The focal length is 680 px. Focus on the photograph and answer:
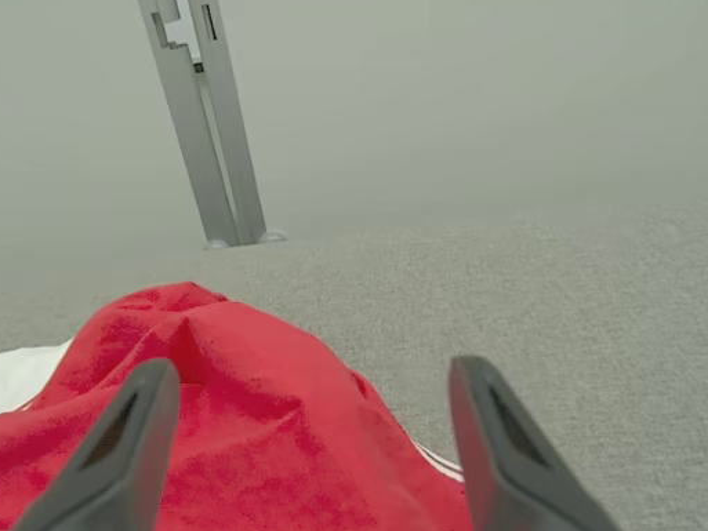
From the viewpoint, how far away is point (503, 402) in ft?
0.312

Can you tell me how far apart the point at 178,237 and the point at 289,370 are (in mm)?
623

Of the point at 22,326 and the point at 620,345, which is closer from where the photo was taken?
the point at 620,345

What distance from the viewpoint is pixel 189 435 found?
0.241 metres

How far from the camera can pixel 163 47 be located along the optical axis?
727mm

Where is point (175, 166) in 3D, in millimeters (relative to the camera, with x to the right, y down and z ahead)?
(-206, -114, 787)

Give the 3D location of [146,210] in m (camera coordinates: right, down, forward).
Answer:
(-0.249, -0.066, 0.814)

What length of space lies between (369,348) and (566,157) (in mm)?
502

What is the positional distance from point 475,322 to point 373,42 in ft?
1.440

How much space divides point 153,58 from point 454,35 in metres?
0.314

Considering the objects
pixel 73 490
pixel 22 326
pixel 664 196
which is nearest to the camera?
pixel 73 490

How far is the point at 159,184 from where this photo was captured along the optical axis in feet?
2.614

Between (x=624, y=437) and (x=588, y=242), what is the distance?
0.184m

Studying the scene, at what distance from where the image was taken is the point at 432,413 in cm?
30.9

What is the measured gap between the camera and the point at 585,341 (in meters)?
0.345

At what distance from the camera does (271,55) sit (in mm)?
730

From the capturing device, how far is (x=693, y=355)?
330mm

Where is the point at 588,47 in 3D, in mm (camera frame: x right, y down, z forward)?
(233, -216, 726)

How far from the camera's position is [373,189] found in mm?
799

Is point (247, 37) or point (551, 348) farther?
point (247, 37)

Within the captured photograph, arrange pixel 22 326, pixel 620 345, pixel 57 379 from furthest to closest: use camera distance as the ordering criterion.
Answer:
1. pixel 22 326
2. pixel 620 345
3. pixel 57 379

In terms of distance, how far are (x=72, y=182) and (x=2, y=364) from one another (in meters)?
0.486
